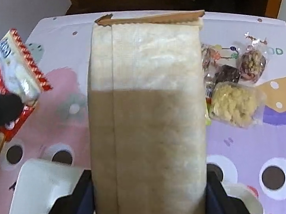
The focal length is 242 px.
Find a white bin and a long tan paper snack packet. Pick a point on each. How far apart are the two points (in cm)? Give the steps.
White bin: pixel (37, 184), depth ~ 32.3 cm
Long tan paper snack packet: pixel (148, 98), depth ~ 10.7 cm
Difference in the image plane ~ 20.1 cm
Depth difference = 32.3 - 10.7 = 21.6 cm
Distance = sqrt(difference in the image plane**2 + depth difference**2) = sqrt(20.1**2 + 21.6**2) = 29.5 cm
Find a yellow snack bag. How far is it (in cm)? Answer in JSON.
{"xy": [234, 101], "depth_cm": 36.9}
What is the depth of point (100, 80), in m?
0.109
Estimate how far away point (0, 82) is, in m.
0.140
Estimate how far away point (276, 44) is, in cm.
44.9
